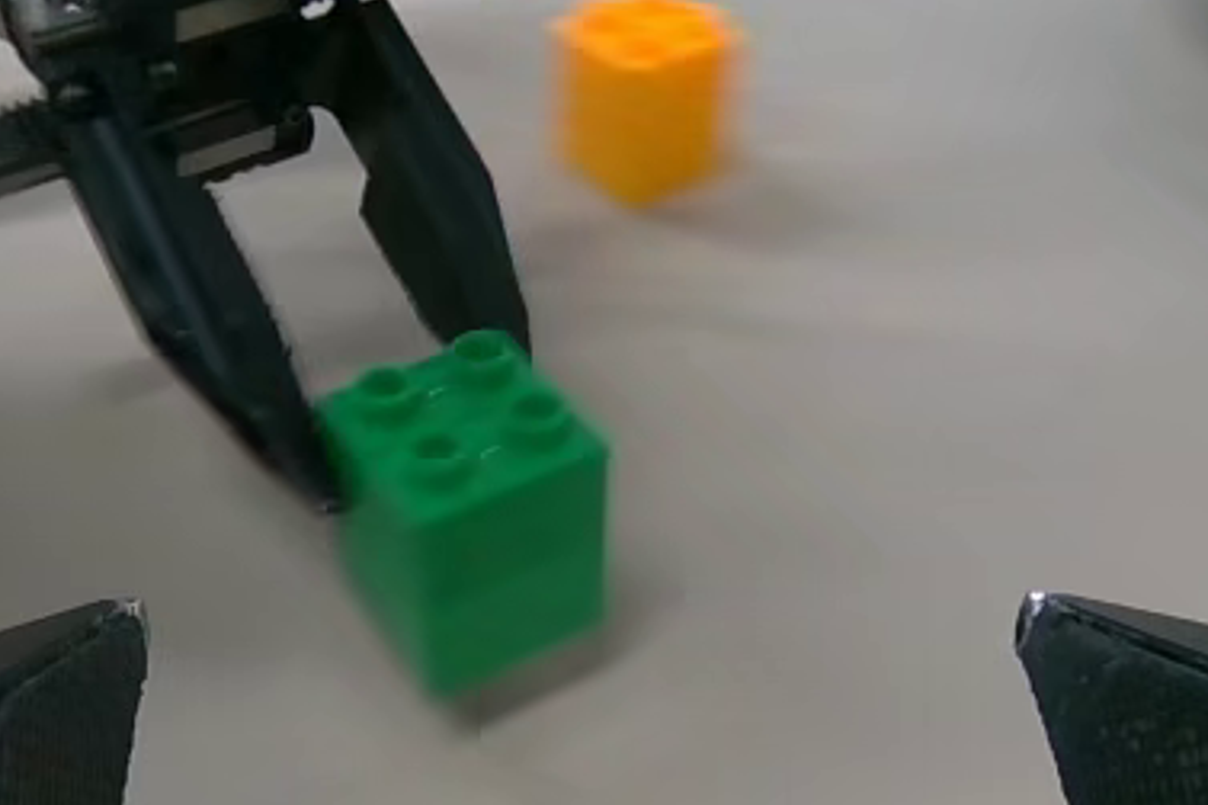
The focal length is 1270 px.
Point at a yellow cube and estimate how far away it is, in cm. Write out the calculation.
Position in the image: (648, 84)
Endpoints: (559, 94), (728, 94)
Apparent size = 728 - 559 = 169 px
Actual size ≈ 3.9 cm
Depth = focal length * actual size / apparent size = 1270 * 3.9 / 169 = 29.3 cm
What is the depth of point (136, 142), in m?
0.191
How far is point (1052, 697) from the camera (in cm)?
9.6
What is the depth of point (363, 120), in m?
0.223
